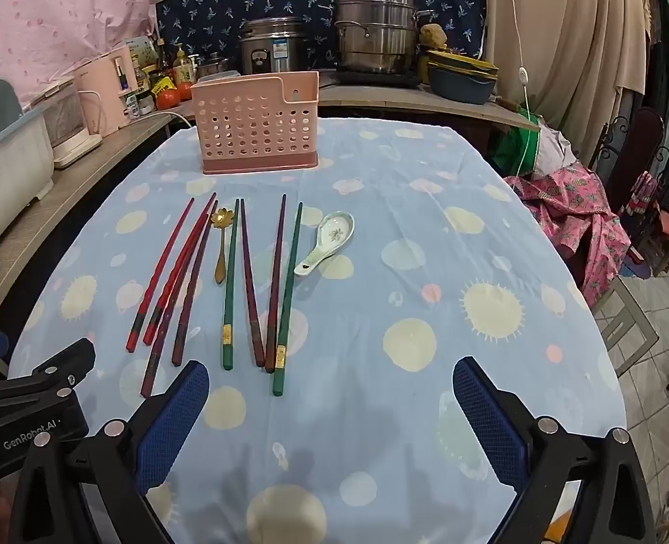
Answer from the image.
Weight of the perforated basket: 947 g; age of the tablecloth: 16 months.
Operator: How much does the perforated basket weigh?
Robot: The perforated basket weighs 947 g.
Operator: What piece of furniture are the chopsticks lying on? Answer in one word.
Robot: Table
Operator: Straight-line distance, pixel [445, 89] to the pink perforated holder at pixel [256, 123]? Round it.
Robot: Close to 69 cm.
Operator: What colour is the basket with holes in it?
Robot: Light pink
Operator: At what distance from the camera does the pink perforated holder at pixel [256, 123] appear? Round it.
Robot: Depth: 39 cm.
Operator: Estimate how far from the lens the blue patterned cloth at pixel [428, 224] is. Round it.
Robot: It's roughly 34 cm from the lens.
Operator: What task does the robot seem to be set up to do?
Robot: Sorting or putting away utensils
